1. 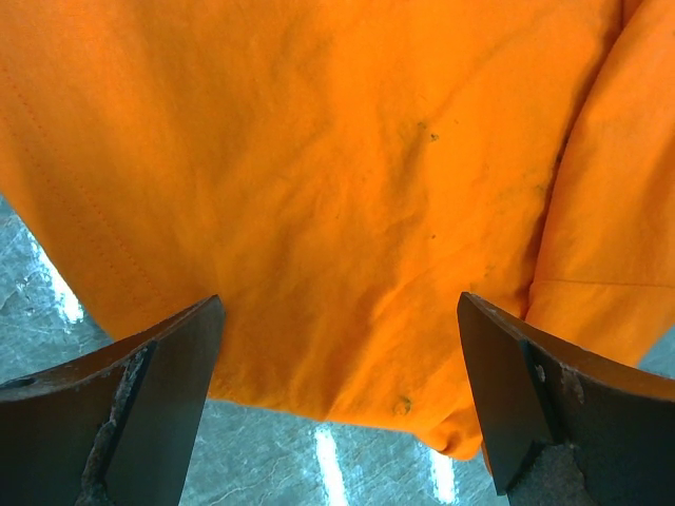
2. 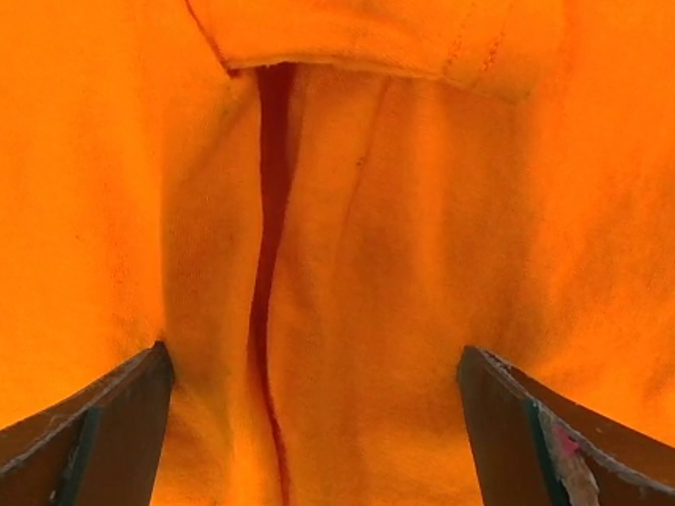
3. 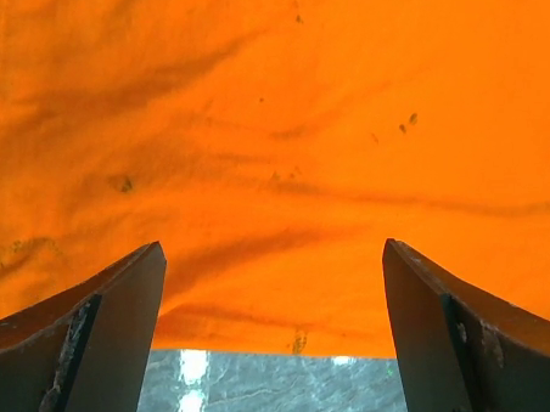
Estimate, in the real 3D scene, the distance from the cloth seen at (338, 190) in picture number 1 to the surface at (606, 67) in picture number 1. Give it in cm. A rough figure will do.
~17 cm
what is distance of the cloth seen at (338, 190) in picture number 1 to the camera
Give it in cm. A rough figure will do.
~17 cm
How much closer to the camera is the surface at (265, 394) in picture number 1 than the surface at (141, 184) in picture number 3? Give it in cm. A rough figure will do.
4 cm
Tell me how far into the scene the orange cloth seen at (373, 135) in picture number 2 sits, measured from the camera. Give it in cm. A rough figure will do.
~14 cm
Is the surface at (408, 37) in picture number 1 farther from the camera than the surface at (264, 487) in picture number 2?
yes
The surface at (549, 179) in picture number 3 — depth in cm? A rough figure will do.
~34 cm
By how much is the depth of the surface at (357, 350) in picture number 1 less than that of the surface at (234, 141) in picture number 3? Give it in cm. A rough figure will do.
5 cm
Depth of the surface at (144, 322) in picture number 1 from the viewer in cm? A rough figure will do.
~15 cm
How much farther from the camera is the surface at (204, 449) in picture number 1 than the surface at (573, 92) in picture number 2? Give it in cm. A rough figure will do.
3 cm
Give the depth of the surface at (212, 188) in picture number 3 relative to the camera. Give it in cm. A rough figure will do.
~23 cm
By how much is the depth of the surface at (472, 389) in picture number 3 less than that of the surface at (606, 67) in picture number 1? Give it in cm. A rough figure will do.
13 cm
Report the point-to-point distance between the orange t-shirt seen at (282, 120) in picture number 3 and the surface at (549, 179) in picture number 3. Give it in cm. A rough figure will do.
~22 cm
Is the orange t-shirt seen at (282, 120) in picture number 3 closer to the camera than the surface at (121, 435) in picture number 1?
no
